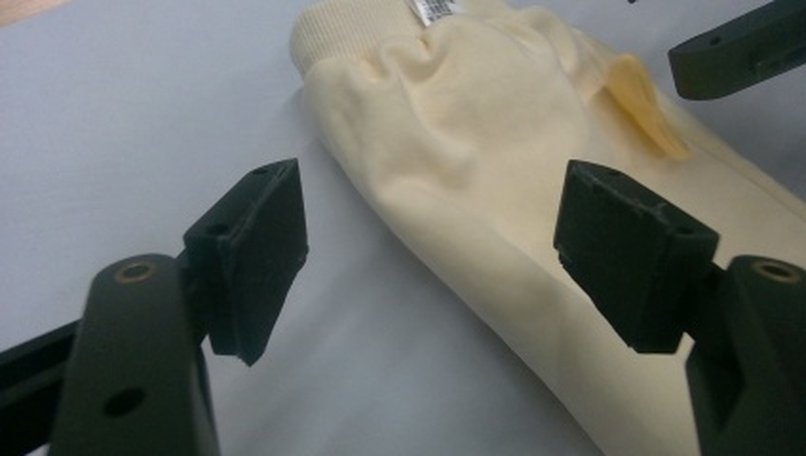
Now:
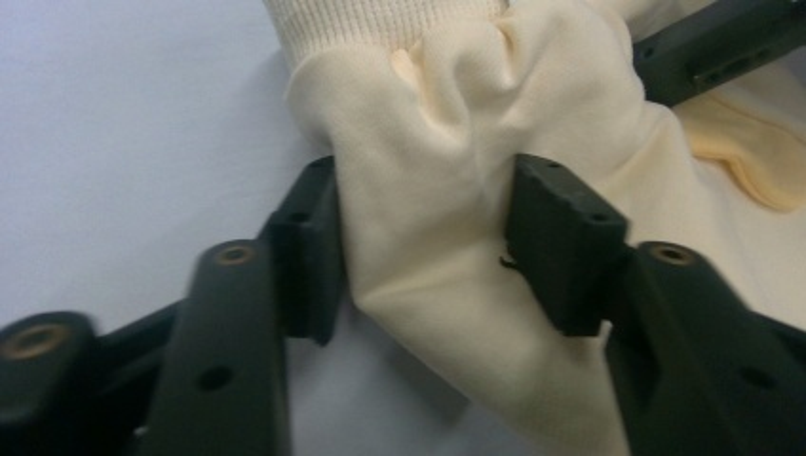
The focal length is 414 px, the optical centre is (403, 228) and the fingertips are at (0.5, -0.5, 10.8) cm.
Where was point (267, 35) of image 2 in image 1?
[294, 76]
